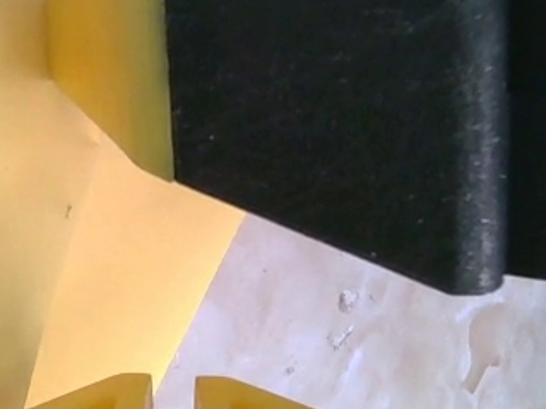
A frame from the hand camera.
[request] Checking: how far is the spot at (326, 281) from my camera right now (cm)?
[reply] Close to 18.8 cm.
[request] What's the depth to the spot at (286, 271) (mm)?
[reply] It's about 174 mm away.
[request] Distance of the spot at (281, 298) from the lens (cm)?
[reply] About 17.2 cm.
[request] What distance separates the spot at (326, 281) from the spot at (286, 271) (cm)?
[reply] My estimate is 1.8 cm.
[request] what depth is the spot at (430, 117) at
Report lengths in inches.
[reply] It's about 2.1 in away.
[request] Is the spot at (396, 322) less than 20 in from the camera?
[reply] yep
